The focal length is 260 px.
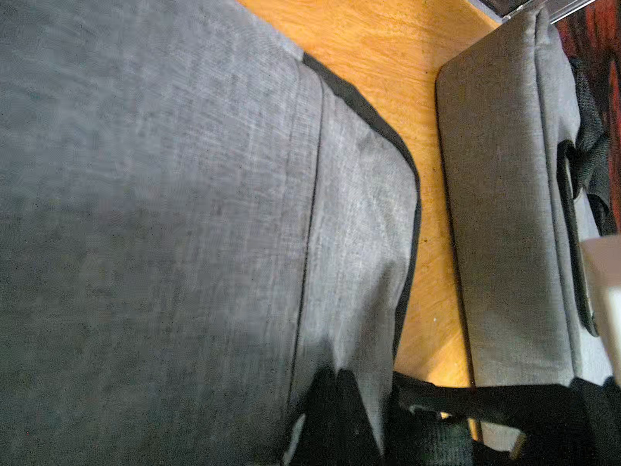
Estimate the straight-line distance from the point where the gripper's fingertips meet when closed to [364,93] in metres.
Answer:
0.142

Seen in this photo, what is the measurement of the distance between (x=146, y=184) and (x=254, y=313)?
4.5cm

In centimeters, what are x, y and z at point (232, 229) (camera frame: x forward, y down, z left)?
(7.8, -0.1, 2.3)

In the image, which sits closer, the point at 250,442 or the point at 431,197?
the point at 250,442

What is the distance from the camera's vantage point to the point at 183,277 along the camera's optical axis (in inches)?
2.83

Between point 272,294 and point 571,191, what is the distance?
21.8cm

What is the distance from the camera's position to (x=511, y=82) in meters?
0.160

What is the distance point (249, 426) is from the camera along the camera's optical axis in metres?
0.082

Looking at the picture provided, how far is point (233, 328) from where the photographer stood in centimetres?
8.0

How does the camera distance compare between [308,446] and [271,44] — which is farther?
[271,44]

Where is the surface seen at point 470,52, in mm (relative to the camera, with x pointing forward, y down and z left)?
(183, -123, -117)

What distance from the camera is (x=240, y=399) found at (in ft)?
0.265

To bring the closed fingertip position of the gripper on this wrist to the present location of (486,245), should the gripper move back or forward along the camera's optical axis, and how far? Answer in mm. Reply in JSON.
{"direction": "forward", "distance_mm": 83}

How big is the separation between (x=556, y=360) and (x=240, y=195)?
0.207 metres

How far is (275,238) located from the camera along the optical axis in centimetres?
8.6

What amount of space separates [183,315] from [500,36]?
0.774 feet

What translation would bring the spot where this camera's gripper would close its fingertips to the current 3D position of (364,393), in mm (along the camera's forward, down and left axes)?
(17, 15, -18)

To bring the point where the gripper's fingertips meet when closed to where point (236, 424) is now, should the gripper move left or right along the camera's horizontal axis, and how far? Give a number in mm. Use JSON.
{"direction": "left", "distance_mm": 28}

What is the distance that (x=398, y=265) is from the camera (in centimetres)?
13.2

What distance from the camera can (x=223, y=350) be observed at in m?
0.079

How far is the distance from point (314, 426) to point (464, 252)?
0.561 feet

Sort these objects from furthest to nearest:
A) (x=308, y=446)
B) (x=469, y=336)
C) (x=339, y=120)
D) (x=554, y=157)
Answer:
1. (x=469, y=336)
2. (x=554, y=157)
3. (x=339, y=120)
4. (x=308, y=446)

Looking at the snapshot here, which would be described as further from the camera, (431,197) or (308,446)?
(431,197)

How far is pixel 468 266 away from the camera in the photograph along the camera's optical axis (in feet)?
0.622

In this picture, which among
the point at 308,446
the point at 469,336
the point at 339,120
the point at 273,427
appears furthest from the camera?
the point at 469,336

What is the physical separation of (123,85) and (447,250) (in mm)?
203

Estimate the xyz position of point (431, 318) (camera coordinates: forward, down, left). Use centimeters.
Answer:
(17.3, 5.4, -8.3)
